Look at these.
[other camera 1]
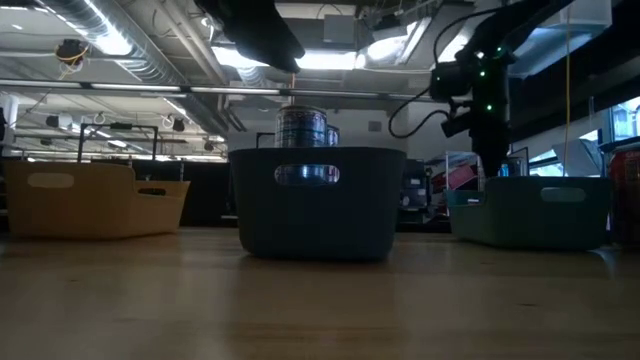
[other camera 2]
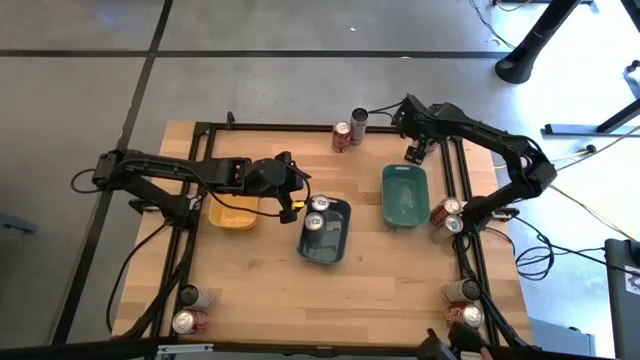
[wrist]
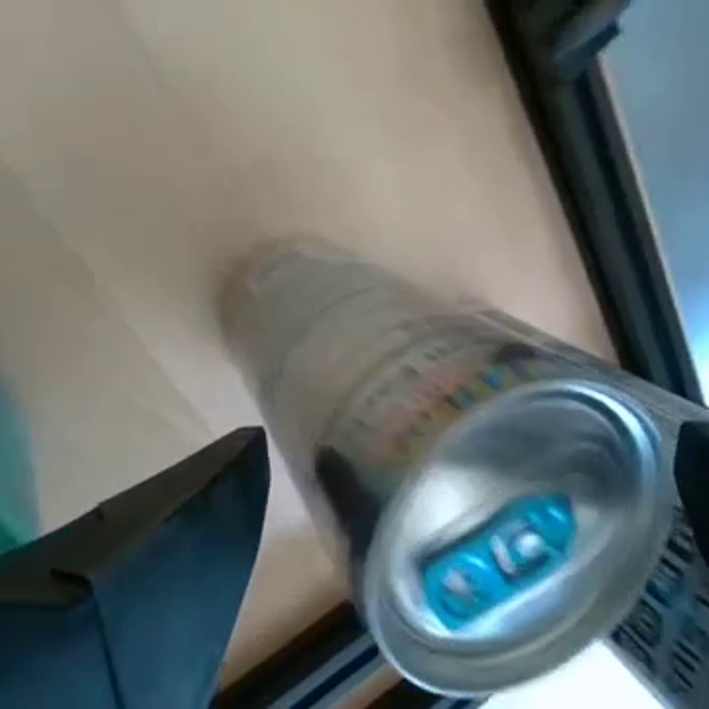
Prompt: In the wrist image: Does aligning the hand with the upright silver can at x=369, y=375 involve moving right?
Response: Nope

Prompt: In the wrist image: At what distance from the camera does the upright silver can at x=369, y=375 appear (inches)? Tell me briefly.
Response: The distance from the camera to the upright silver can at x=369, y=375 is 4.0 inches.

